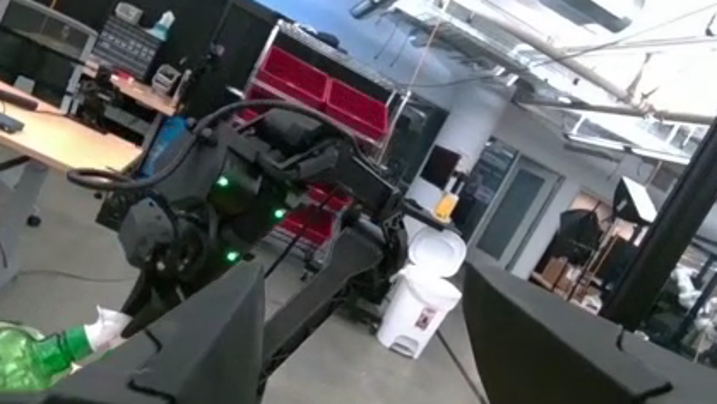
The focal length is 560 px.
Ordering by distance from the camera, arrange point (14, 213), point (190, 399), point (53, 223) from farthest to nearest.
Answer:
point (53, 223), point (14, 213), point (190, 399)

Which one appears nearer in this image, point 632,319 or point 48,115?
point 632,319

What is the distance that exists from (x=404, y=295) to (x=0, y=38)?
9.393 feet

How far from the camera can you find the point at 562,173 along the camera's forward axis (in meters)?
5.564

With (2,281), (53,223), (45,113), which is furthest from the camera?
(53,223)

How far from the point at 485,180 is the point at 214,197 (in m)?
5.269

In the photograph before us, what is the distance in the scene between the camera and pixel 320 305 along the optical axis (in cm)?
66.3

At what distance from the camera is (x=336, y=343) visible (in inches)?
142.54

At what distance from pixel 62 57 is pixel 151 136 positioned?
3.156ft

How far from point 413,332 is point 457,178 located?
1.163m

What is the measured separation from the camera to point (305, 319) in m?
0.654

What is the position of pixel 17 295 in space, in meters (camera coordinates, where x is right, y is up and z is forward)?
(-1.492, -0.409, 2.308)

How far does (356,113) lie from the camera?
14.656ft

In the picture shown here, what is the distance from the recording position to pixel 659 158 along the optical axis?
5.135 m

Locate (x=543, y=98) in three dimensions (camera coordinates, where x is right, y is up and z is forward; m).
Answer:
(1.739, 0.984, 5.384)

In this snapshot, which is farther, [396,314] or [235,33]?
[235,33]

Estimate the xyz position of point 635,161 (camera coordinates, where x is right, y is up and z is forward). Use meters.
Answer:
(2.671, 0.391, 5.555)

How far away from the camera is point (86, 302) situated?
2541mm

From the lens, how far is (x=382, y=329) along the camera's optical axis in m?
4.019

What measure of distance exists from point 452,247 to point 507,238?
70.10 inches

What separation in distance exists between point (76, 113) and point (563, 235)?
446.0 centimetres

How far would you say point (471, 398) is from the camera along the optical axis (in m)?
3.924
